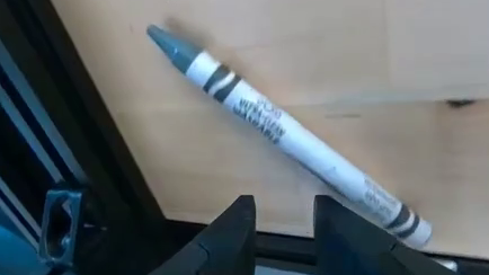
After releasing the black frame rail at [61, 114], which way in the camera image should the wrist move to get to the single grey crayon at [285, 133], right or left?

Right.

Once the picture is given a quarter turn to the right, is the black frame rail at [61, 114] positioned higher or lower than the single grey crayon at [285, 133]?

Higher.

